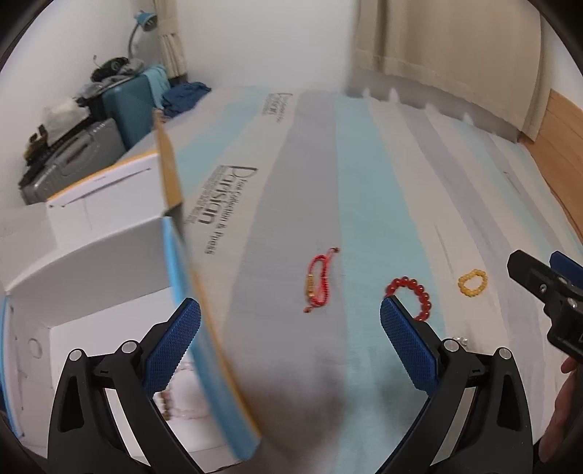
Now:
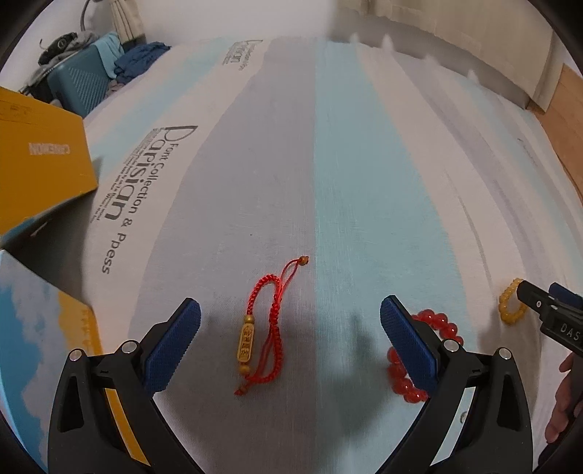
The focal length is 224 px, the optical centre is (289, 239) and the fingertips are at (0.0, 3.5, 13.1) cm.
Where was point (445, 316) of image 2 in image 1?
[415, 280]
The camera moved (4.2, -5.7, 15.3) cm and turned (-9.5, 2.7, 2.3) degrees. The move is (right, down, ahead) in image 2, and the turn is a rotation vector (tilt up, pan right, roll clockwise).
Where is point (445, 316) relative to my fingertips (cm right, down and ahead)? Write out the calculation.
In image 1: (415, 280)
Lens distortion: too large to triangulate
Depth ≈ 14.1 cm
Right of the camera ≈ 12.5 cm
Down from the camera ≈ 6.2 cm
Offset = (right, down, depth) - fingertips = (12.5, 6.2, 14.1) - (0.0, 3.5, 13.1) = (12.5, 2.7, 1.0) cm
Between the fingers? no
